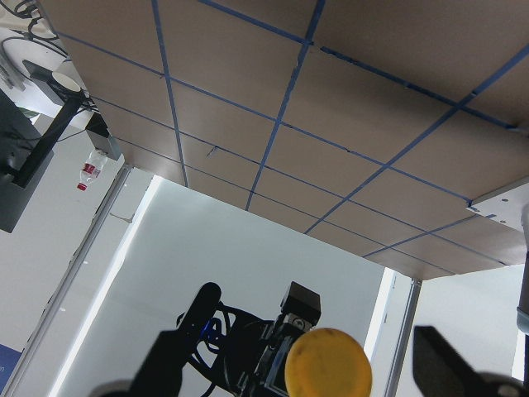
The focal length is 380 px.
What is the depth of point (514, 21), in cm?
40.6
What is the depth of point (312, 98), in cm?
65.9
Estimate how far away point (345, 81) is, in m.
0.589
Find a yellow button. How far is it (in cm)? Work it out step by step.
Location: (327, 364)
Edge pixels: (286, 362), (368, 362)
Apparent size = 368 - 286 = 82 px
Physical size ≈ 3.8 cm
Depth = focal length · physical size / apparent size = 380 · 3.8 / 82 = 17.6 cm
